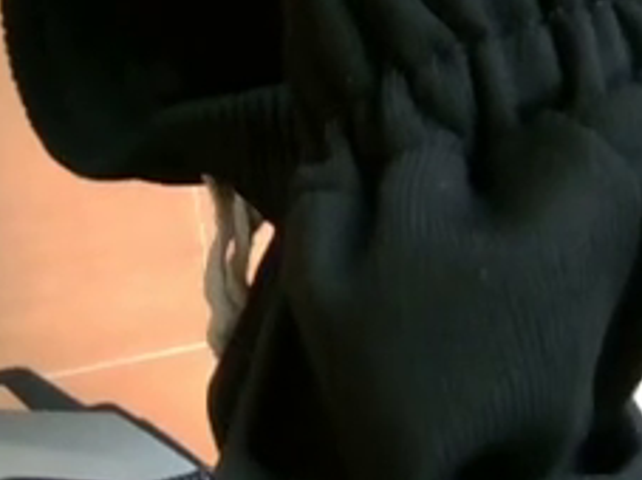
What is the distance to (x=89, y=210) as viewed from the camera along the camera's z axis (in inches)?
55.06

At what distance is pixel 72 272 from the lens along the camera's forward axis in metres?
1.36

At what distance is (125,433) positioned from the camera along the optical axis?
102.3 centimetres

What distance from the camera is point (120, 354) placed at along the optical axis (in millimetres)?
1301

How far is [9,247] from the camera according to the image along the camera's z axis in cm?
138.5

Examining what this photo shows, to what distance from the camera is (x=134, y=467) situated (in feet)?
3.29

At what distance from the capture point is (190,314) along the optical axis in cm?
130.7

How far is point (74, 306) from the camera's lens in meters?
1.34

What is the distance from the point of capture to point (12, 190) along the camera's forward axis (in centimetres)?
142.4
